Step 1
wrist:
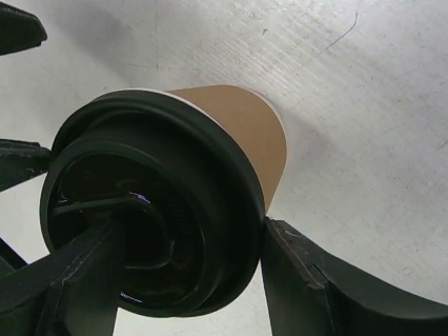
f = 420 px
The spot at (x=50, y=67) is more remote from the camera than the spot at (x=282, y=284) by 14.2cm.
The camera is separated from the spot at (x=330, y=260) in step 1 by 10.4cm.
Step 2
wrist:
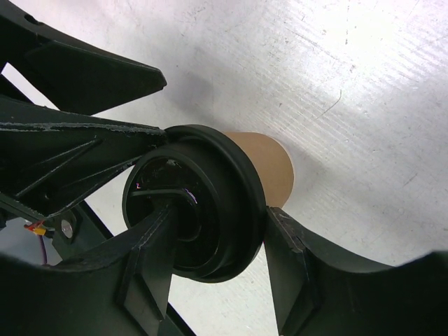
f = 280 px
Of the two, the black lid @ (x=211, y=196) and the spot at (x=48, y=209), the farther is the spot at (x=48, y=209).
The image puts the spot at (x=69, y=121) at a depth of 12.4cm.
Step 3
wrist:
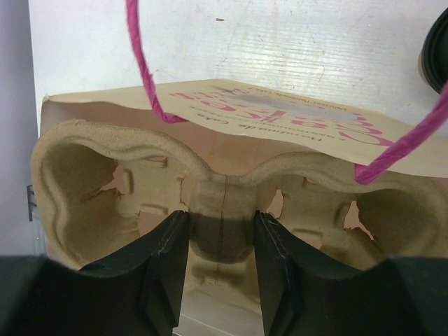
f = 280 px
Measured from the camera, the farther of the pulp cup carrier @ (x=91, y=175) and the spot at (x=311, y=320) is the pulp cup carrier @ (x=91, y=175).
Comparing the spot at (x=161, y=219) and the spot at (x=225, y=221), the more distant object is the spot at (x=161, y=219).
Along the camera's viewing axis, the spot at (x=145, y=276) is 6.5cm out.
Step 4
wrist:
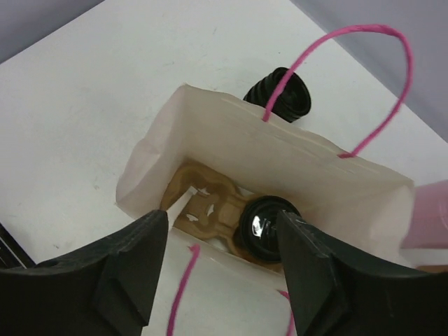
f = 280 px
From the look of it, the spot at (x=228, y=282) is 44.2cm from the camera.
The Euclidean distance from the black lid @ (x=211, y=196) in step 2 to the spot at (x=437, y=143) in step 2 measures 13.9cm.
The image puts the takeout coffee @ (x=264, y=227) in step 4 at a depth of 35.6cm.
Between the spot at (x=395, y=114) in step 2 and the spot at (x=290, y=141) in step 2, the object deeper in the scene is the spot at (x=290, y=141) in step 2.
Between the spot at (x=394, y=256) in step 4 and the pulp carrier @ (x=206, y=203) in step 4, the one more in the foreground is the spot at (x=394, y=256) in step 4.
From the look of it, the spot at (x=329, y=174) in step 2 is 19.7cm from the camera.
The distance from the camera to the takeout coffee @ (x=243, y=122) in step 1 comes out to 17.3cm.
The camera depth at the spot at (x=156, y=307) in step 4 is 41.9cm.
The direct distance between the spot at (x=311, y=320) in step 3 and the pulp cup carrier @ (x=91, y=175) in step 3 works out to 15.9cm.
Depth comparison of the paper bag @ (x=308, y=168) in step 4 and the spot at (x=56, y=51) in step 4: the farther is the spot at (x=56, y=51) in step 4.
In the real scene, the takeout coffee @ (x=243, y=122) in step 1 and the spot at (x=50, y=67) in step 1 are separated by 15.6cm, point to point.
